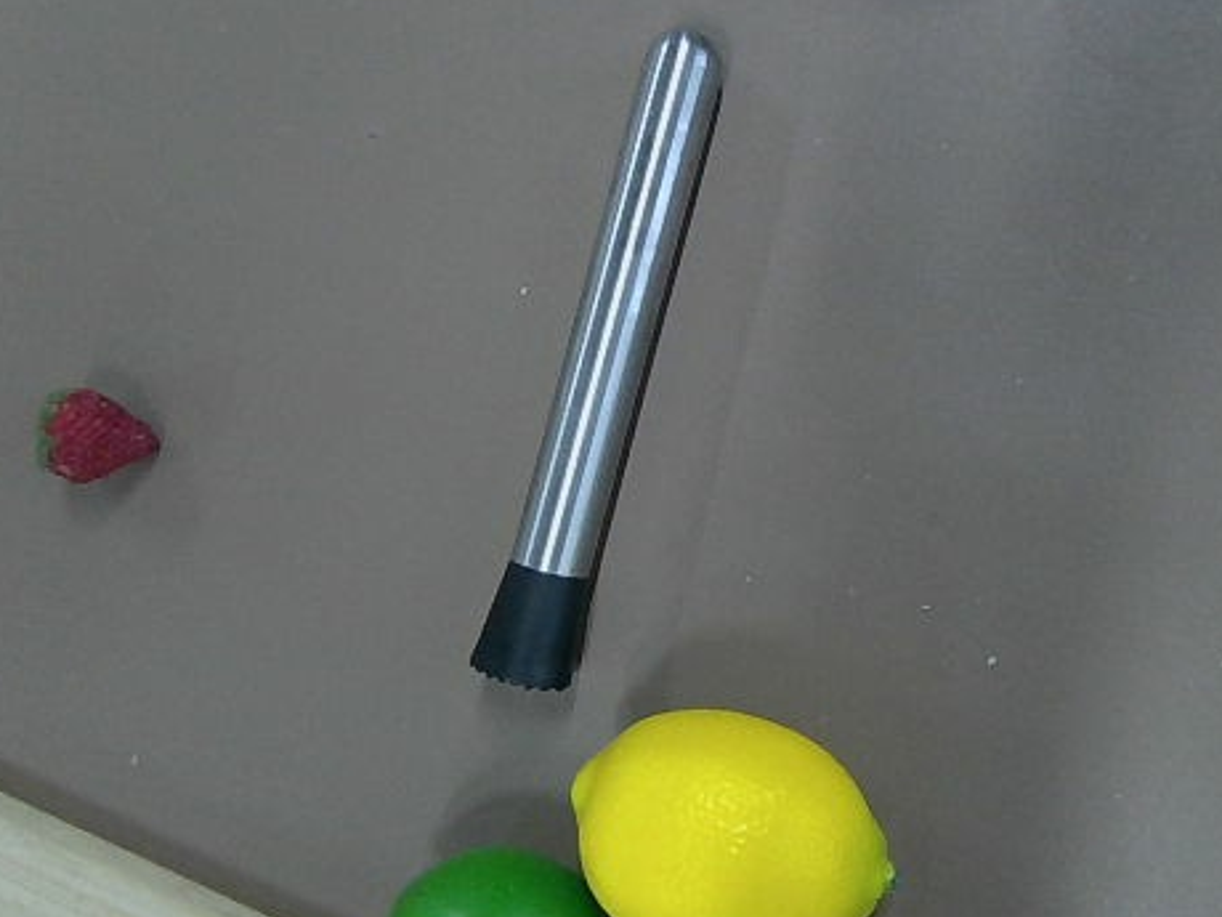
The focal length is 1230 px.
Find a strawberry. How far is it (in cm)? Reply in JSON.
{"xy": [88, 437], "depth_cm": 41.6}
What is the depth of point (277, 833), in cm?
41.8
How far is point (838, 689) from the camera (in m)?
0.374
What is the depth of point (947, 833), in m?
0.364
